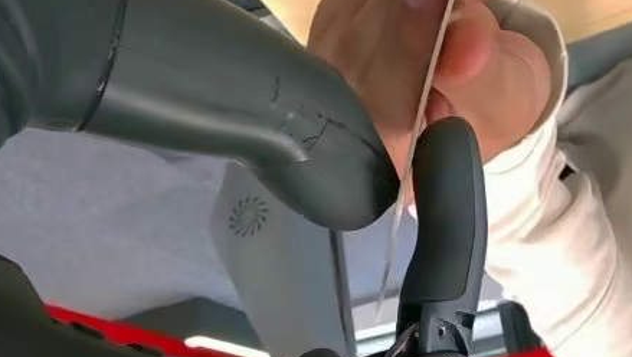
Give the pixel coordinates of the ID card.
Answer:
(426, 89)

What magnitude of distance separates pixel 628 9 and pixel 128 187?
1.886 meters

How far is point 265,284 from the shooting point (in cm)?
122.1

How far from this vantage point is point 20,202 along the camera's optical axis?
2.172 m

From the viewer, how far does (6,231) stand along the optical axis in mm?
2342

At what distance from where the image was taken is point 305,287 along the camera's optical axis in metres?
1.189

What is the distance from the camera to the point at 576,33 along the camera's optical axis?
53.1 cm

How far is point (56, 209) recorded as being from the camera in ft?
7.358

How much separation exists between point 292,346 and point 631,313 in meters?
0.747

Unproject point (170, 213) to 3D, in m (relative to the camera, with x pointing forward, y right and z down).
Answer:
(2.357, -0.518, 0.135)

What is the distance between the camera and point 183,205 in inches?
90.99

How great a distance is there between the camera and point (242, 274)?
1.253 m

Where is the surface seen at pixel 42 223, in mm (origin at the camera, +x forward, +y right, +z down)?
(2313, -943, 167)
